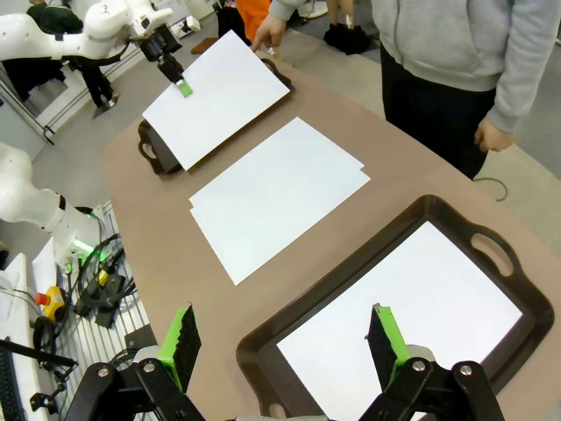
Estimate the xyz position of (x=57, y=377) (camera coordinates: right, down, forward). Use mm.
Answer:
(-599, 421, 616)

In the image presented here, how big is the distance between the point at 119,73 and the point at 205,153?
13.477 feet

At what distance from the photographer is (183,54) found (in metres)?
3.309

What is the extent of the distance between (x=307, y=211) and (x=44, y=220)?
717 mm

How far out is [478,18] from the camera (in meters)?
0.418

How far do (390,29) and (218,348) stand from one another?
71.4cm

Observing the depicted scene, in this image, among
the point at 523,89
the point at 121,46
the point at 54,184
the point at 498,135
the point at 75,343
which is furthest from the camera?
the point at 54,184

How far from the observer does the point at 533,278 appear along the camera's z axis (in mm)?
360

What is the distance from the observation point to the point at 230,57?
0.667m

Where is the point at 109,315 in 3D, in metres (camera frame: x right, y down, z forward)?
(-0.455, 0.252, 0.725)

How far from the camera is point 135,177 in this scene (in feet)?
2.491

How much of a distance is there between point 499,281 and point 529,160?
4.786 feet

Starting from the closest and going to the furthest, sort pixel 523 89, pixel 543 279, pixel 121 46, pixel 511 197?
1. pixel 543 279
2. pixel 523 89
3. pixel 121 46
4. pixel 511 197

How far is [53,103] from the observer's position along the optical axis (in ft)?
11.029

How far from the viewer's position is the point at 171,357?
101mm

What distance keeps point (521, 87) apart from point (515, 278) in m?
0.368

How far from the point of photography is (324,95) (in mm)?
693

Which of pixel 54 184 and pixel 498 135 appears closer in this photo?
pixel 498 135

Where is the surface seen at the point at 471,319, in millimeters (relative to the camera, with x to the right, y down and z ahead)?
(262, 138, 369)

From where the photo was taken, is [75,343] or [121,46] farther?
[75,343]

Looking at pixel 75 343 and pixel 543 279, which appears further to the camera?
pixel 75 343

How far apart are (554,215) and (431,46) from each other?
1.251 meters

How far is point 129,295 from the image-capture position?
28.60 inches
